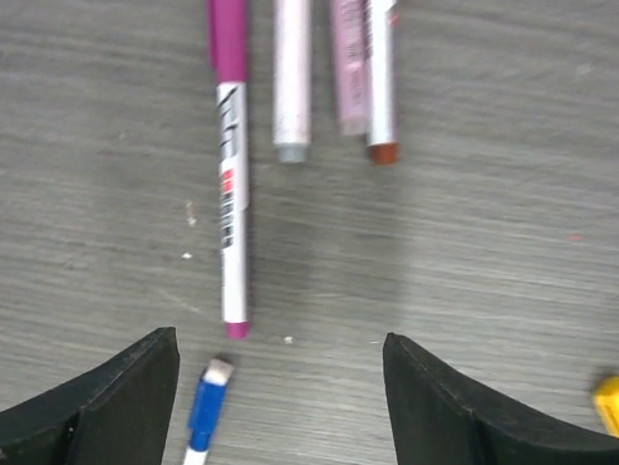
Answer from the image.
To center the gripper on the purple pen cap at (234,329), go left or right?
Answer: With respect to the fingers, the purple pen cap at (234,329) is located on the left.
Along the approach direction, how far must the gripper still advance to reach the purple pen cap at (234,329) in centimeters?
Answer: Along the tool axis, the purple pen cap at (234,329) sits beyond the tool tip by 3 centimeters.
